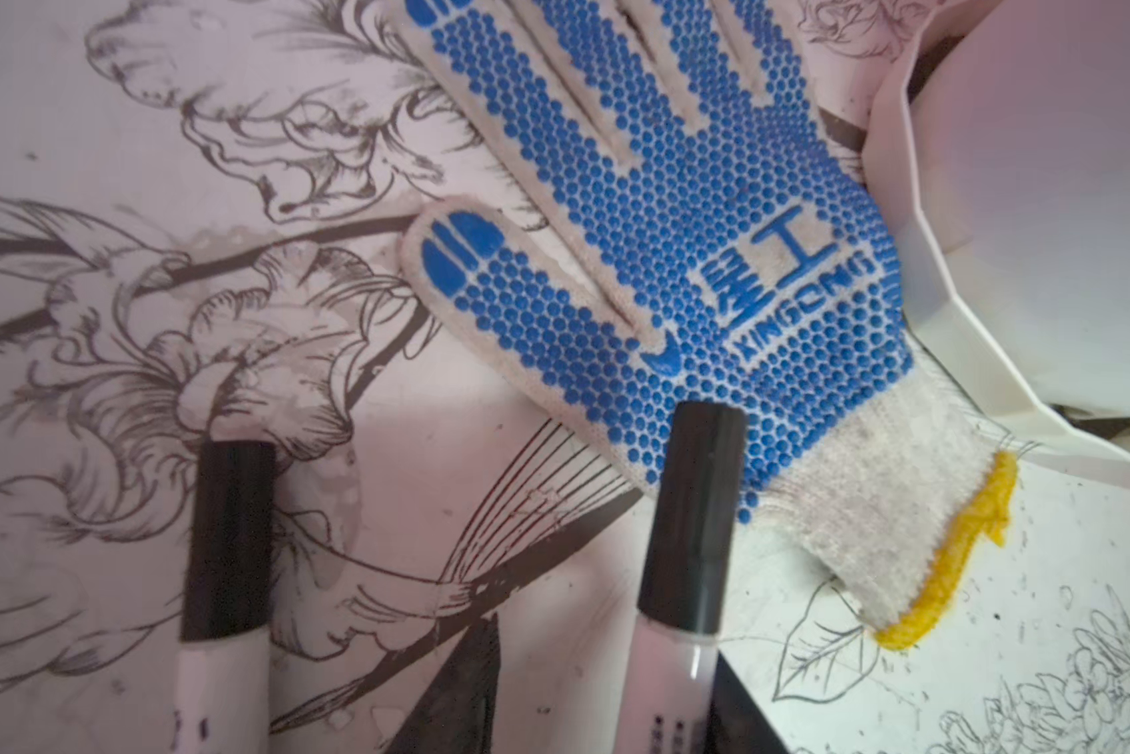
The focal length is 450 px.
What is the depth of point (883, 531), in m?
0.116
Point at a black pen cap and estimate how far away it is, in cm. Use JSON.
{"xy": [688, 551], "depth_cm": 6.9}
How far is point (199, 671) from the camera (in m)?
0.080
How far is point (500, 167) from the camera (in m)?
0.124
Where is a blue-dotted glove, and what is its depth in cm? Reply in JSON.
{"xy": [639, 109], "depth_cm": 12.9}
